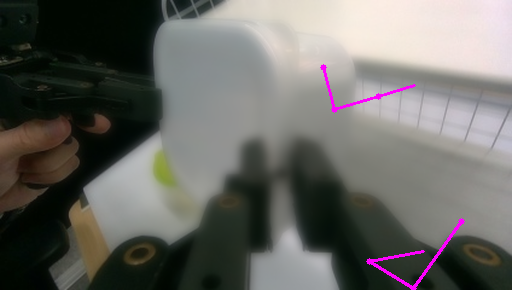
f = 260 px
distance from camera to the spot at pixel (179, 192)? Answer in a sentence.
The camera is separated from the spot at pixel (179, 192) by 40.9 cm.
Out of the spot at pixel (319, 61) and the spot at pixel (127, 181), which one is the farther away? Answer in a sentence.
From the camera's viewpoint, the farther of the spot at pixel (319, 61) and the spot at pixel (127, 181) is the spot at pixel (127, 181).
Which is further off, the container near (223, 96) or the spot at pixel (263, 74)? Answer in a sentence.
Of the container near (223, 96) and the spot at pixel (263, 74), the one sitting further away is the container near (223, 96).
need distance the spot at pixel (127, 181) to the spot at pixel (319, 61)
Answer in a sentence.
Going straight from the spot at pixel (127, 181) to the spot at pixel (319, 61) covers 44.4 cm.
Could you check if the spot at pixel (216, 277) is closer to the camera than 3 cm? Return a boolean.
false
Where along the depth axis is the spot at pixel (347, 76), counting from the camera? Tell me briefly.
The depth of the spot at pixel (347, 76) is 13.9 cm.
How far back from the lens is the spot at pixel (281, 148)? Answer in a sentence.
From the look of it, the spot at pixel (281, 148) is 10.3 cm from the camera.
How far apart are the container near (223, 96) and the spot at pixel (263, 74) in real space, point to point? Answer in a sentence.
The straight-line distance between the container near (223, 96) and the spot at pixel (263, 74) is 4.5 cm.
